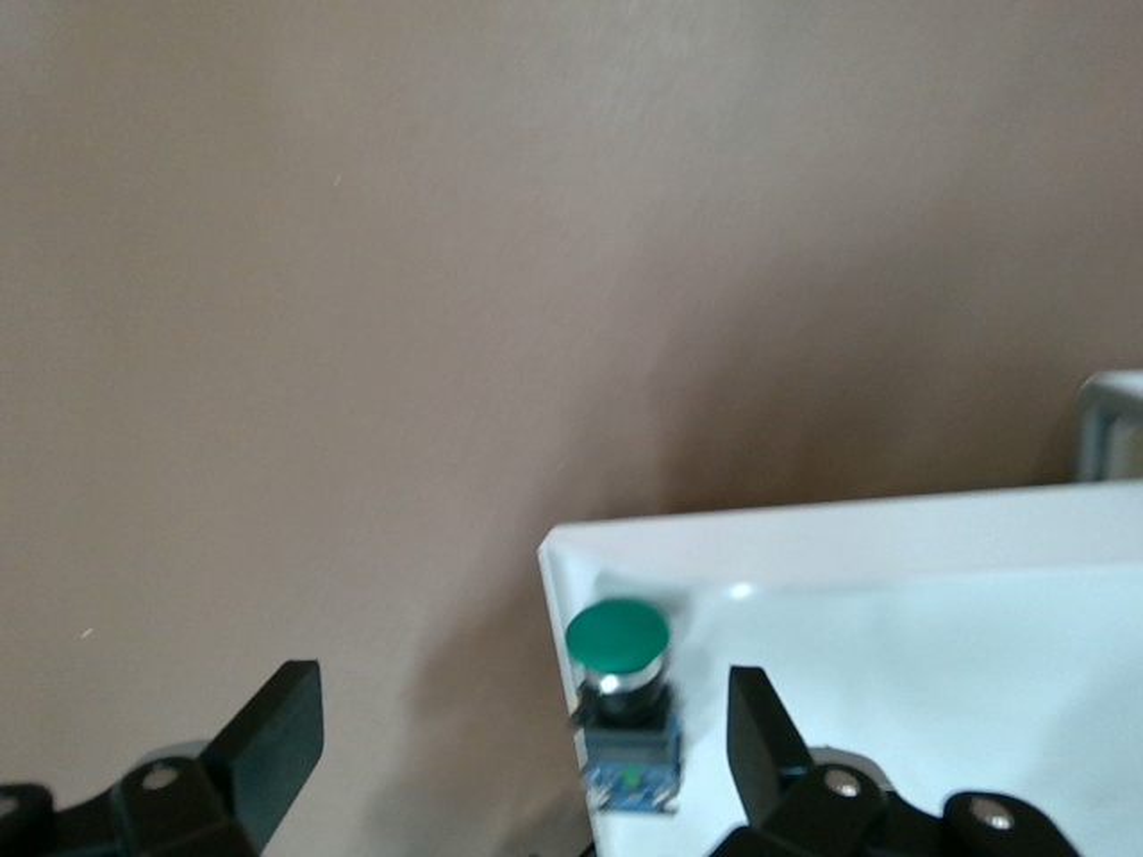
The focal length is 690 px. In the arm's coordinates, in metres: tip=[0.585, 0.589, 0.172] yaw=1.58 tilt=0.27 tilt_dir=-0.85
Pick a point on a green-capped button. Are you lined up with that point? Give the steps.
Green-capped button: pixel (617, 634)
Where the gripper would land: (625, 451)
Offset right in the image ≈ 0.010 m
Offset up in the image ≈ -0.038 m
Image right, in the arm's axes = (cos(yaw), sin(yaw)) = (cos(1.58), sin(1.58)) = (-0.009, 1.000)
Image up, in the arm's axes = (-sin(yaw), cos(yaw)) = (-1.000, -0.009)
Move = offset right × image right + offset up × image up = 0.010 × (-0.009, 1.000) + (-0.038) × (-1.000, -0.009) = (0.038, 0.010) m
Goal = tip + move = (0.585, 0.589) + (0.038, 0.010) = (0.623, 0.599) m
Length of the move = √(0.038² + 0.010²) = 0.039 m
Lined up (within 0.02 m)? 0.039 ≥ 0.02, so no
